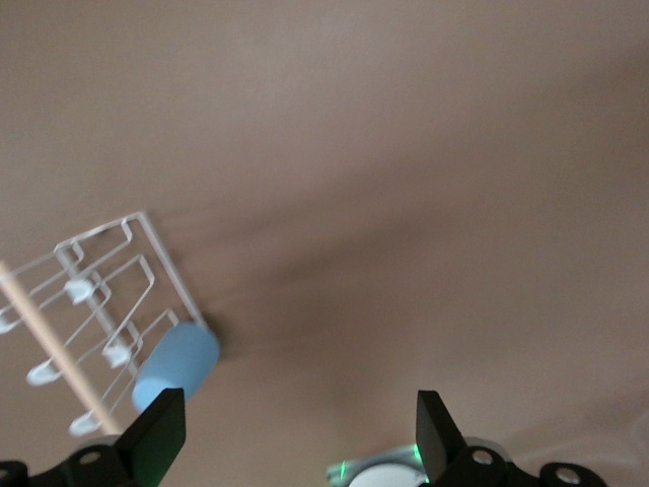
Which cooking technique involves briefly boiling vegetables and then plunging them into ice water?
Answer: Blanching
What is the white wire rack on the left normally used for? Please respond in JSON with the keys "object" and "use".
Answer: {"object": "white wire rack", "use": "holding dishes and cups while they dry"}
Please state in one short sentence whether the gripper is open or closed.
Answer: The gripper is open.
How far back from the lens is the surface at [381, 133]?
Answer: 48.5 cm
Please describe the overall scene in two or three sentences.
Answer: A white wire rack with a wooden bar stands on a plain brown surface at the left, with a light-blue cylindrical cup at its near end. Two black gripper fingers enter from the bottom edge, and between them a pale object with a rounded white part is only partly in view. Most of the remaining surface is empty, with soft shadows across it.
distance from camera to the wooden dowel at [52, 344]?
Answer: 39.2 cm
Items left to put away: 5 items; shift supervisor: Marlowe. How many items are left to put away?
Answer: 5 items
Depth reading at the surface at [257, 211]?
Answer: 51.6 cm
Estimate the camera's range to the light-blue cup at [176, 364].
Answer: 47.3 cm
